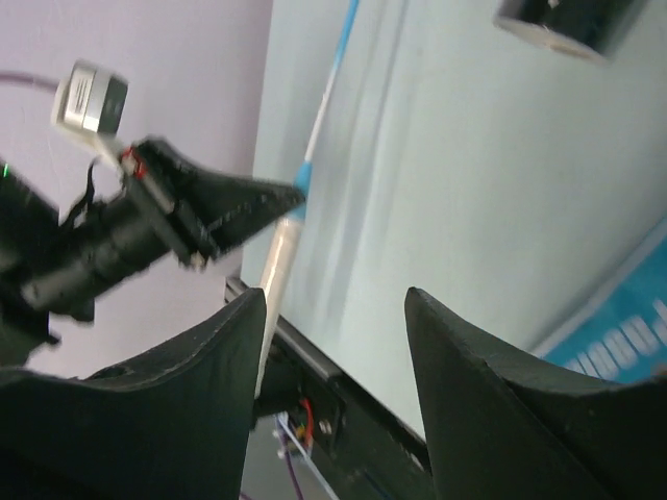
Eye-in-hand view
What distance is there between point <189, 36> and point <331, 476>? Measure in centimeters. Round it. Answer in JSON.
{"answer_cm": 66}

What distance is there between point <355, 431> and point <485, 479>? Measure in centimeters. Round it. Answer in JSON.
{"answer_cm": 38}

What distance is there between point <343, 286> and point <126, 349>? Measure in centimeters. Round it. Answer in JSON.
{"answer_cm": 48}

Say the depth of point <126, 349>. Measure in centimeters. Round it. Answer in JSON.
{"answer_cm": 72}

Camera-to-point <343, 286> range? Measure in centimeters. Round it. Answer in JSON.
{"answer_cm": 46}

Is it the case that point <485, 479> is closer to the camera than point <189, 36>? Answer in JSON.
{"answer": true}

